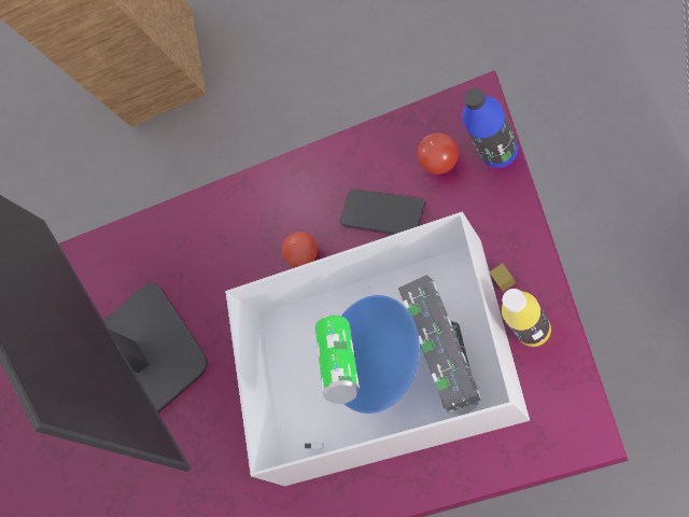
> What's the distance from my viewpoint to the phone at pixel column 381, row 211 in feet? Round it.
5 ft
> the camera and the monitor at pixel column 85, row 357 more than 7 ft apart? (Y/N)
N
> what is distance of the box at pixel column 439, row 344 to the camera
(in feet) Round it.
4 ft
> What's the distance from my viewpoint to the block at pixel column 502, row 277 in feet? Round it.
5 ft
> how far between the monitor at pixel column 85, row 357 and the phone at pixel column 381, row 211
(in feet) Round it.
2 ft
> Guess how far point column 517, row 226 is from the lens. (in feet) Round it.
5 ft
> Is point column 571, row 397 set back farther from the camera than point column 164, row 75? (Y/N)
N
